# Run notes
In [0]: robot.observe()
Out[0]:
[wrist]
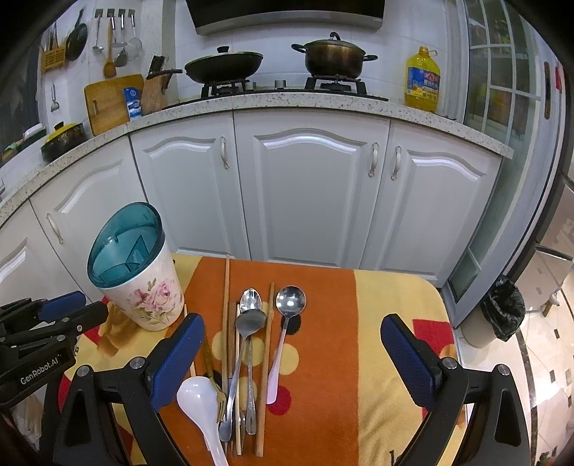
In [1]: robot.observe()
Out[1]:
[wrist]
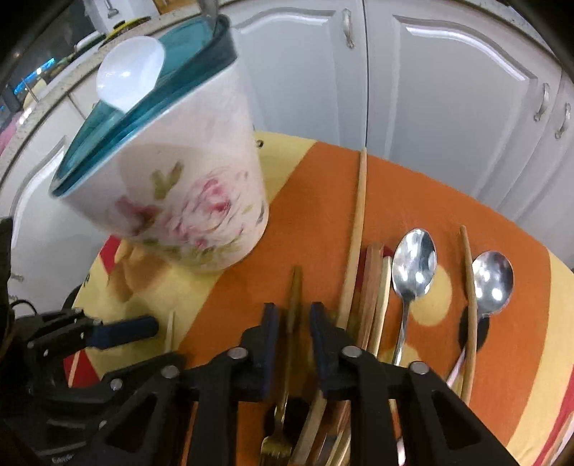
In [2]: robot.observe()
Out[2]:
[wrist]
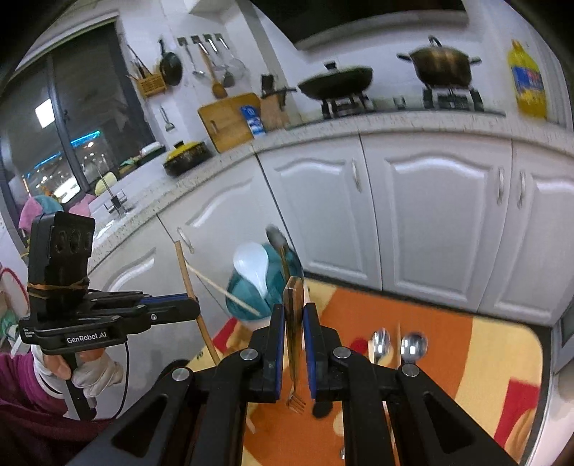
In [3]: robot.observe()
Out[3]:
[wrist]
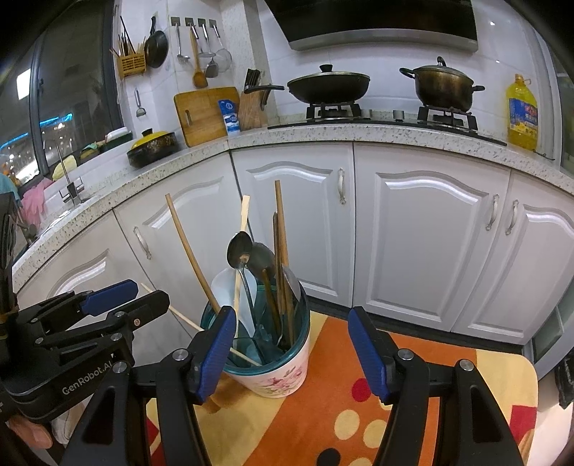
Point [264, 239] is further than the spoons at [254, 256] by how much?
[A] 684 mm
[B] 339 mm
A
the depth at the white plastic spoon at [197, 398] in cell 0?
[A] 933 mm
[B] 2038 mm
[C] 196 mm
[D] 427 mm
C
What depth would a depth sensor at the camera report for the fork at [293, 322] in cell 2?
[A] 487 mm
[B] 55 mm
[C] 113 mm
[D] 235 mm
C
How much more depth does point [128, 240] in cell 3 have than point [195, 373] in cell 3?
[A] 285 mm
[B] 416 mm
B
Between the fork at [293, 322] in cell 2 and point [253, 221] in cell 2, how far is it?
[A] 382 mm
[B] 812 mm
B
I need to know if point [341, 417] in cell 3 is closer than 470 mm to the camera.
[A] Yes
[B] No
A
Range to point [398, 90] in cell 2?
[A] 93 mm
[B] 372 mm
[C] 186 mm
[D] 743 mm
D
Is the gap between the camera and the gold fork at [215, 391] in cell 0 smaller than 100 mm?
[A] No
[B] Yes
A
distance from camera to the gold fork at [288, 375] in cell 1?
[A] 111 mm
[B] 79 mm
A
